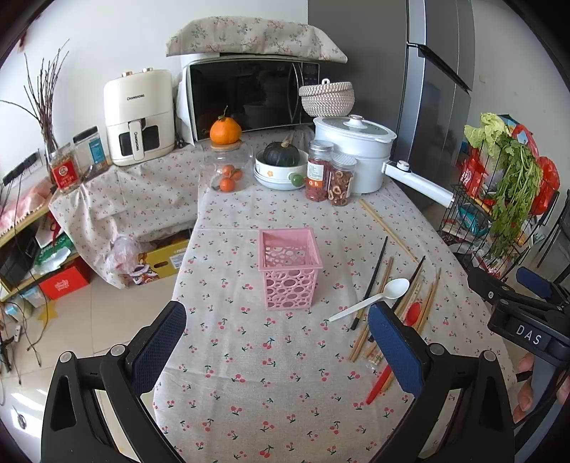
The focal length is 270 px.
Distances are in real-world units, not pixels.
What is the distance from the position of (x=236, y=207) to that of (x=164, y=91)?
1.472 feet

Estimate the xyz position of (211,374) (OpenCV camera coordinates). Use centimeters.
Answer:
(-8.8, 17.7, 24.2)

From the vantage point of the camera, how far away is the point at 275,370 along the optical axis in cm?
25.2

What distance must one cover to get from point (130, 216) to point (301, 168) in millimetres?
550

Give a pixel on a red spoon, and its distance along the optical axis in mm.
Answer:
[413,313], 298 mm

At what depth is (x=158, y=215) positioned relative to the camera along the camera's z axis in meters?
0.653

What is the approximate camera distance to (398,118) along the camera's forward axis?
605 millimetres

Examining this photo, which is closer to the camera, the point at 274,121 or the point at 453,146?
the point at 274,121

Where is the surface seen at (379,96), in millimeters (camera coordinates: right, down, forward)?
(377, -538, 625)

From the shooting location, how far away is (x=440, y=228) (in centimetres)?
58.5

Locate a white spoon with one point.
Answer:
[374,297]

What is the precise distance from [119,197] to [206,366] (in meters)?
0.576

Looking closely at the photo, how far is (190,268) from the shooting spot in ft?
1.252

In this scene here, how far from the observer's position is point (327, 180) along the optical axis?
515 millimetres

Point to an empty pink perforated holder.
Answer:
(289,269)

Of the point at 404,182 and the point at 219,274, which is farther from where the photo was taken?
the point at 404,182

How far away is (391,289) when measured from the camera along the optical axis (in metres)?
0.339

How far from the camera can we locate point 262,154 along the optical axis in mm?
586

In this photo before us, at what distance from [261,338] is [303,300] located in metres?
0.083

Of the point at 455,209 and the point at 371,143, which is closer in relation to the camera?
the point at 371,143
